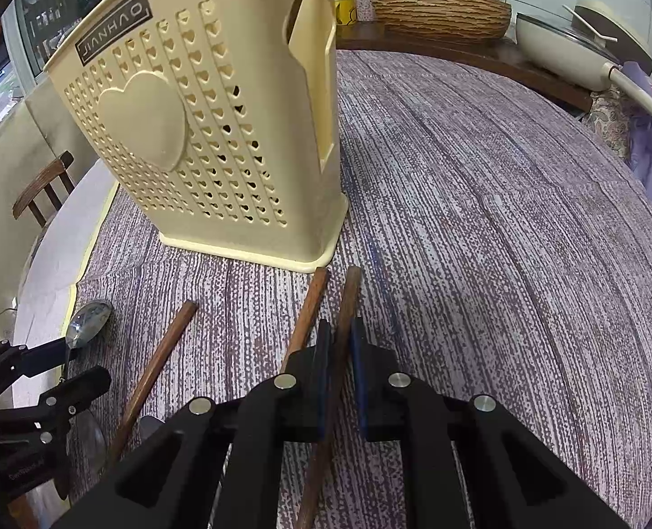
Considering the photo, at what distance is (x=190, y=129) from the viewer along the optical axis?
8.5cm

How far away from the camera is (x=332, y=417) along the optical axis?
0.356ft

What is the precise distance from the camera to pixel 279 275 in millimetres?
153

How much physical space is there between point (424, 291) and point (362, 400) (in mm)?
77

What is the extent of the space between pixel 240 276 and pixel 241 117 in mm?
98

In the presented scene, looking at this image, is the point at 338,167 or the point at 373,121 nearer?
the point at 338,167

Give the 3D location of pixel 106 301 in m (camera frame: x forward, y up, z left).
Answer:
(0.158, -0.029, 0.165)

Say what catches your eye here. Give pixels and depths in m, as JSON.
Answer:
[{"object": "holder", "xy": [213, 114], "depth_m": 0.077}, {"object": "chopstick", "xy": [346, 299], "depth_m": 0.136}]

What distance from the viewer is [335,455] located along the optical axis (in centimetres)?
9.8

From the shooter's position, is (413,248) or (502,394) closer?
(502,394)

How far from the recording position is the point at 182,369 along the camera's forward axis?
0.128 meters

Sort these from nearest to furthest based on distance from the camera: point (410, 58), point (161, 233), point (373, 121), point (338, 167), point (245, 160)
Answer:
1. point (245, 160)
2. point (338, 167)
3. point (161, 233)
4. point (373, 121)
5. point (410, 58)

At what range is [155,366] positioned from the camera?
0.127 m

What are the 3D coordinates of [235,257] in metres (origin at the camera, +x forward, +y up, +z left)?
(0.160, 0.004, 0.054)

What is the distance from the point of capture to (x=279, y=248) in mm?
144

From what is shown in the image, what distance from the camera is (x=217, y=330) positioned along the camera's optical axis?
139 millimetres

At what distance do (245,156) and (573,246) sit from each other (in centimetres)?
20.6

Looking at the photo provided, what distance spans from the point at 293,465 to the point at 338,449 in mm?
22
